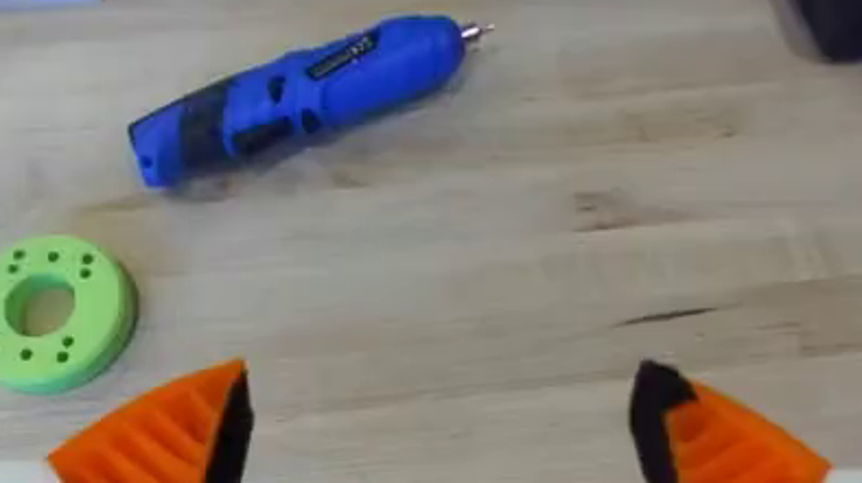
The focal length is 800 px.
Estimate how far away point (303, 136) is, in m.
0.488
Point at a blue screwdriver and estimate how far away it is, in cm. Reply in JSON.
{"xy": [296, 99], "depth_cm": 45.3}
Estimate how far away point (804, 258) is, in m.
0.460
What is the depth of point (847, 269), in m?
0.458
